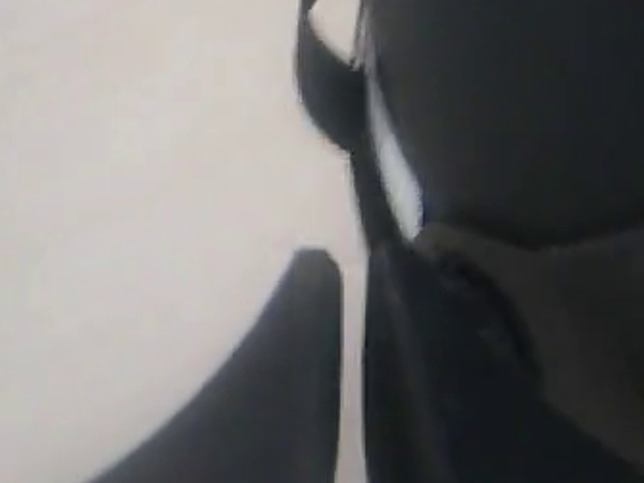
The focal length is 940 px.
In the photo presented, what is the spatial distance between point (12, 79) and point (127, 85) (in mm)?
84

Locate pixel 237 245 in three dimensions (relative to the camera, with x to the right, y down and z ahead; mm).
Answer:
(-51, 2, 576)

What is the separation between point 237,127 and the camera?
1.999 ft

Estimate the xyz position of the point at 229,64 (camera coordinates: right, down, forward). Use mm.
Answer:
(-63, -119, 630)

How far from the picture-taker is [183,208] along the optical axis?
59.2 centimetres

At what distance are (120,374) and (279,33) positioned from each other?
0.801 feet

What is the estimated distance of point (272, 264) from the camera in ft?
1.862

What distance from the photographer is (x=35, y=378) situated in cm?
56.2

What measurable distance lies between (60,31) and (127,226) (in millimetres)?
169

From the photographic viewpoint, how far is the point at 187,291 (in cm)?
56.9

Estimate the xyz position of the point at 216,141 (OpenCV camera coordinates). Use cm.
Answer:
(-6.8, -6.4, 60.8)

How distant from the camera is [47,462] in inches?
21.30

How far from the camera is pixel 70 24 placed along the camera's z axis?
66.6cm

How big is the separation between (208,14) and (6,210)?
18.7 cm

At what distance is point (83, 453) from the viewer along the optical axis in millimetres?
540

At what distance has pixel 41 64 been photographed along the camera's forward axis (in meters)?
0.655
